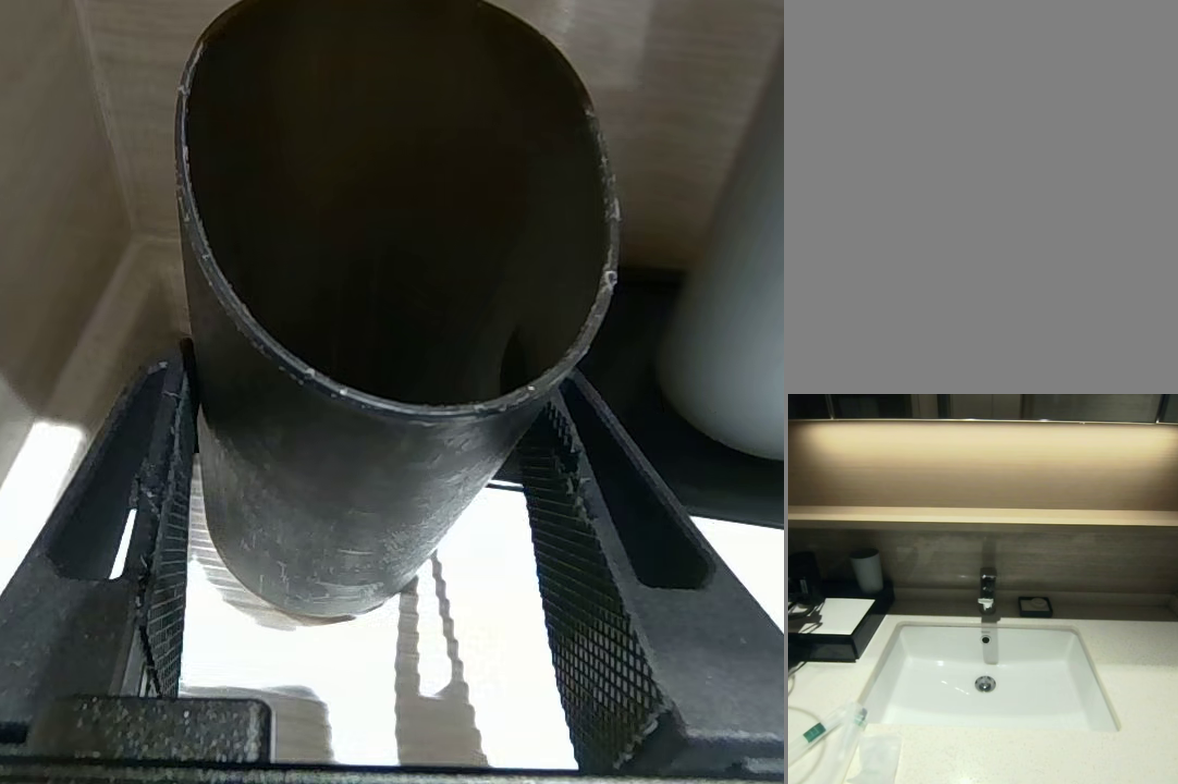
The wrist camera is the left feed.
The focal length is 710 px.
1. How far back from the lens is pixel (x=721, y=120) in millimeters?
243 mm
2. I wonder if pixel (x=472, y=239) is further away from the camera than the dark grey cup at (x=362, y=458). (yes/no)
yes
3. I need to know which of pixel (x=384, y=643) and pixel (x=743, y=455) is farther from the camera.
pixel (x=743, y=455)
4. Give the range difference of pixel (x=743, y=67) relative to pixel (x=452, y=75). (in millimeters)
132 mm
